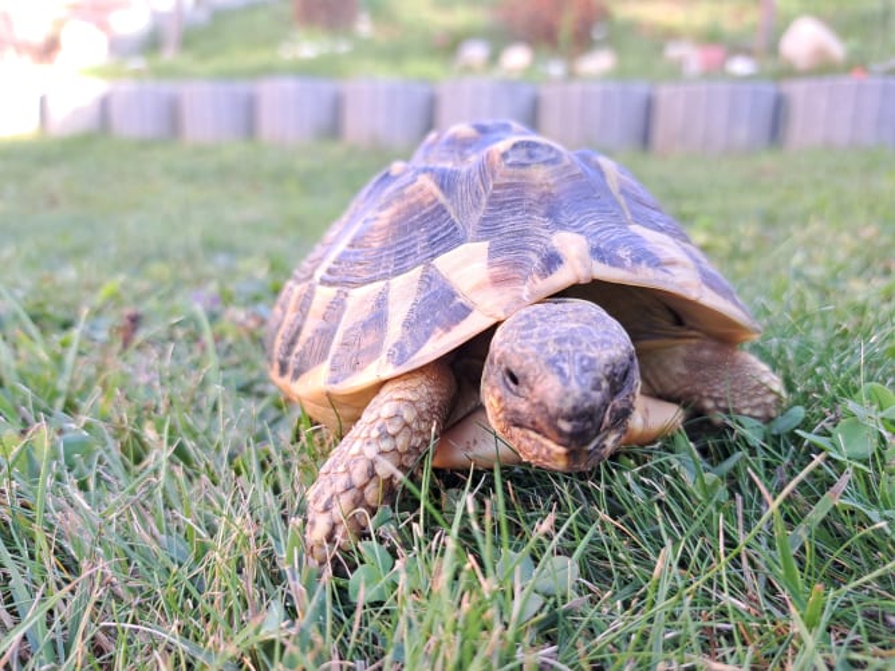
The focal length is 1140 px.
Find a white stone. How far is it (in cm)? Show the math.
Pixel: (811, 44)
Endpoints: (780, 39), (844, 51)
Apparent size = sqrt((844 - 780)^2 + (51 - 39)^2) = 65 px
Actual size: about 20.0 cm
Distance = focal length * actual size / apparent size = 1140 * 20.0 / 65 = 350.8 cm
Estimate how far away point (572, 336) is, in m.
0.79
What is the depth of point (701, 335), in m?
0.97
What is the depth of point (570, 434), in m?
0.77
